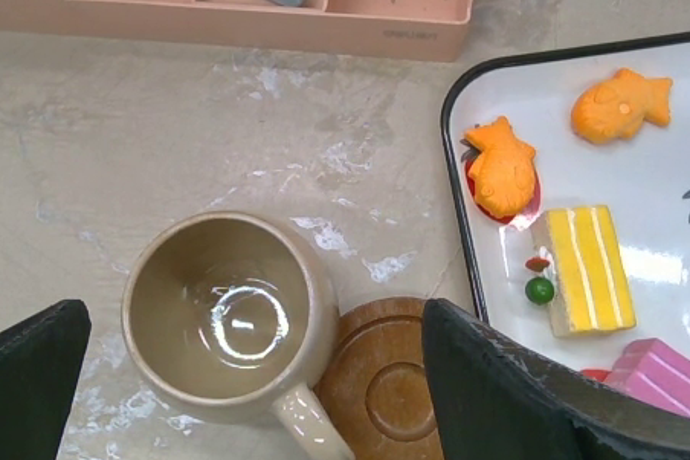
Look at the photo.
### Locate the pink bar seen at (652,372) first; is the brown saucer seen at (374,395) on its left or right side in the image?
A) right B) left
B)

### In the picture, would the brown saucer seen at (374,395) be moved right or left to get to the tan mug seen at (228,306)?
A) left B) right
A)

### Quick check: is the yellow cake slice seen at (591,303) more than 5 cm wide?
A) Yes B) No
B)

### left or right: which way does the brown saucer seen at (374,395) go to reach the yellow cake slice seen at (591,303)?
A) left B) right
B)

